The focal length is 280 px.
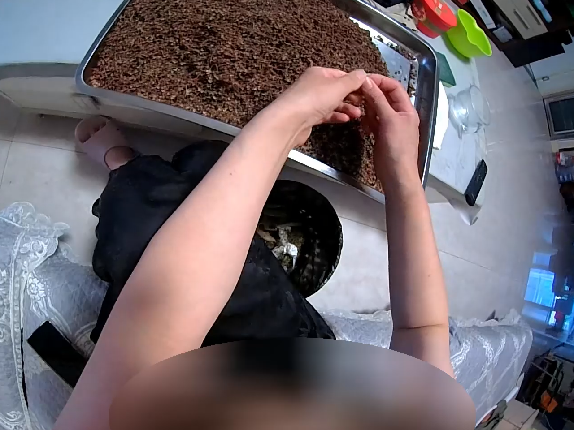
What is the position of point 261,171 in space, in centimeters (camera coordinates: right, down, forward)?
(-2.2, -3.8, 23.8)

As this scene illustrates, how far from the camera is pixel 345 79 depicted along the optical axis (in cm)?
28.0

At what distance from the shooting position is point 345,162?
41.5cm

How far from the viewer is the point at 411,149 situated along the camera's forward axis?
0.30 m

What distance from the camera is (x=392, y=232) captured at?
1.155ft

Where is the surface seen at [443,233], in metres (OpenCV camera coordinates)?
(0.741, 0.071, 1.145)

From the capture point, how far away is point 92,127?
0.55m

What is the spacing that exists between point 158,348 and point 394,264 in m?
0.31

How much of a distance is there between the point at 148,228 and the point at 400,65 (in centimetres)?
55.2

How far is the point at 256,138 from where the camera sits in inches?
9.19

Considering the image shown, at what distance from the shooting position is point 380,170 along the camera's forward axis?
1.116 feet

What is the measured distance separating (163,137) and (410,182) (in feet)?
2.02

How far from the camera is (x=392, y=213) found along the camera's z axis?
344 mm

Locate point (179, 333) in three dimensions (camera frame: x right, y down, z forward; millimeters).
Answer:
(-84, 95, 195)

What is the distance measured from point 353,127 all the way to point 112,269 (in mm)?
385

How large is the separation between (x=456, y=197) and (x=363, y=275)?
482 mm

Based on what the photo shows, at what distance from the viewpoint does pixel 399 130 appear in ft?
0.99
